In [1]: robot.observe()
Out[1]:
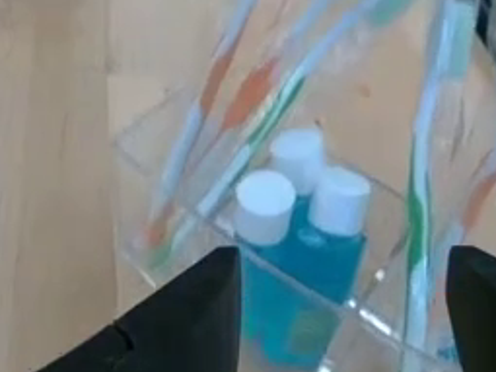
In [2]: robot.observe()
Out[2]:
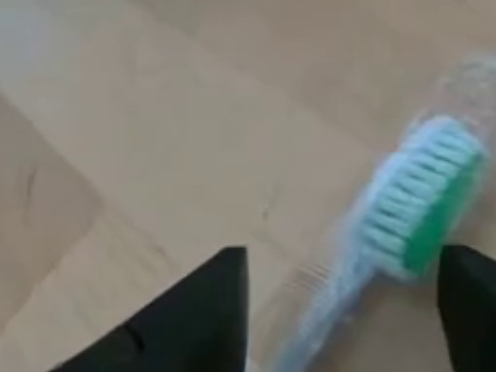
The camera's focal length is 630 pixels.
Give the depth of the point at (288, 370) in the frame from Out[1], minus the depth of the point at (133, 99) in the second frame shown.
5.3in.
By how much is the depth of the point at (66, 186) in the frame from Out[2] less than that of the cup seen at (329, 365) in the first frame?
5.3in.
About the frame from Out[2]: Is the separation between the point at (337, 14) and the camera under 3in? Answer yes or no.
No.
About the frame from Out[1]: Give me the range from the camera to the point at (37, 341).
About 11.4in.
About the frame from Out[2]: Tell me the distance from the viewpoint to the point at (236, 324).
About 3.5in.
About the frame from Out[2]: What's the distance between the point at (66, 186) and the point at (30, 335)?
About 1.4in.
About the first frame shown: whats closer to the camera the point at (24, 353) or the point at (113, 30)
The point at (24, 353).
